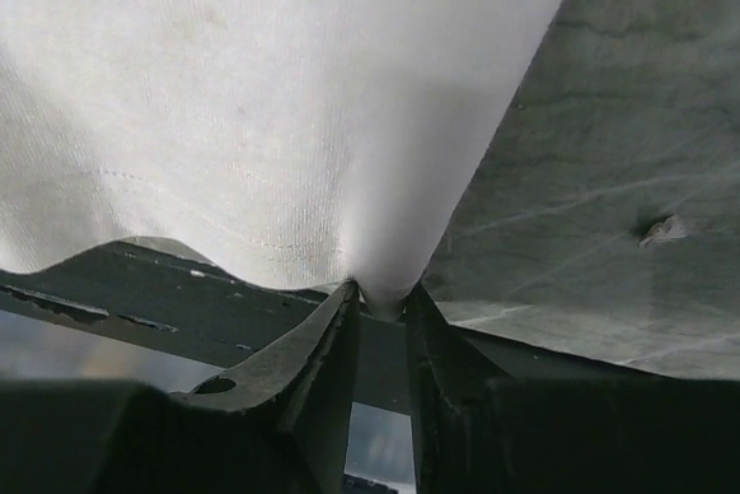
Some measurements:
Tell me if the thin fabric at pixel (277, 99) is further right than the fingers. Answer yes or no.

no

